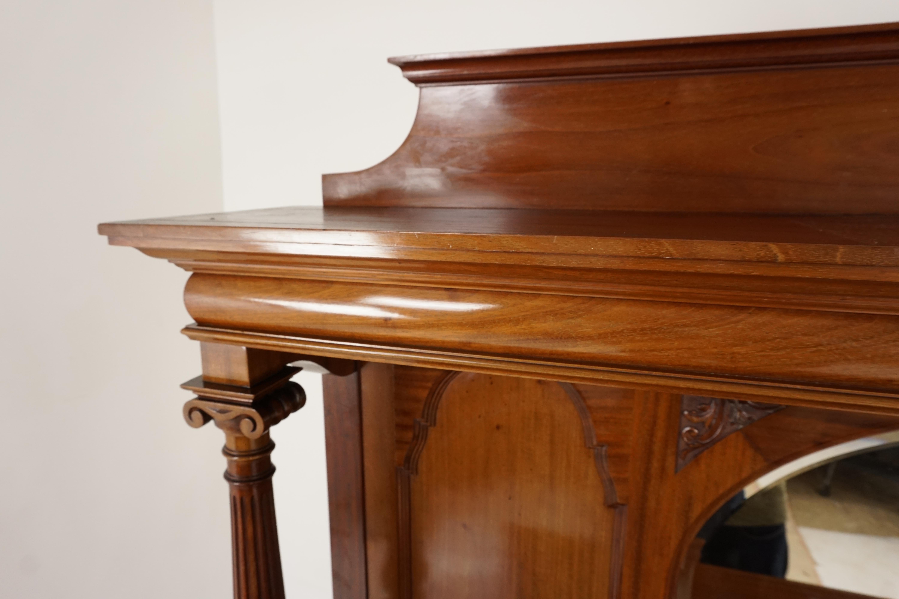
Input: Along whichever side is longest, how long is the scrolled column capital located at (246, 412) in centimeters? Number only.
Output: 11.3
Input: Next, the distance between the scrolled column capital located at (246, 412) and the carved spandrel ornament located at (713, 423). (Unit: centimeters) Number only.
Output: 46.5
